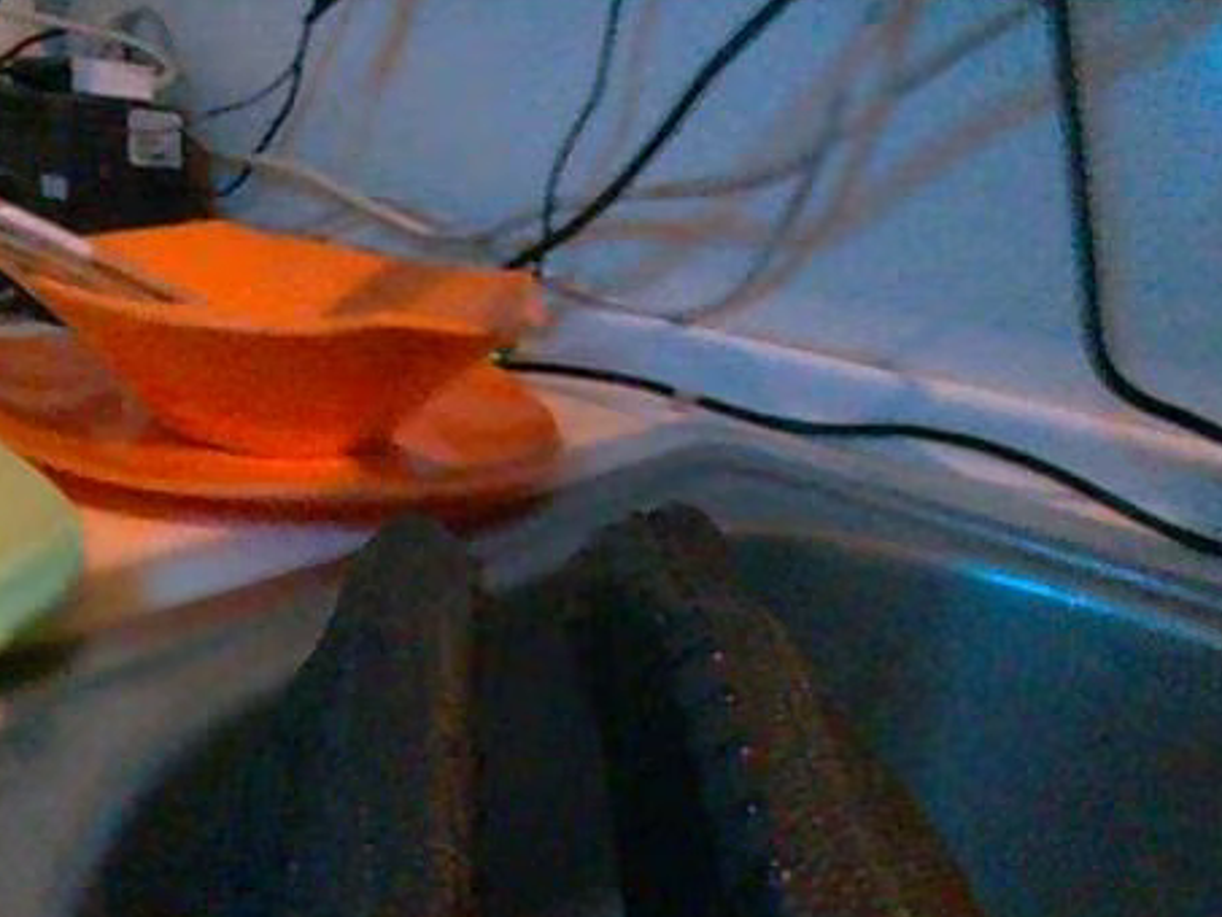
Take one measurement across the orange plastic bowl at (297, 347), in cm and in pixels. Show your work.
True size ≈ 12.3 cm
Edge pixels: (48, 304), (457, 376)
Size in pixels = √((457 − 48)² + (376 − 304)²) = 415 px
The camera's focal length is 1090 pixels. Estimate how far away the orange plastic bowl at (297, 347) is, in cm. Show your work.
Depth = focal length × true size / size in pixels = 1090 × 12.3 / 415 = 32.3 cm
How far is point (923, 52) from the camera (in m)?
0.412
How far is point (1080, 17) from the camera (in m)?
0.374
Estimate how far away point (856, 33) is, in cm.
42.3
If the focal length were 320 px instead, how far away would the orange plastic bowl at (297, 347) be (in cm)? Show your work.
Depth = focal length × true size / size in pixels = 320 × 12.3 / 415 = 9.5 cm
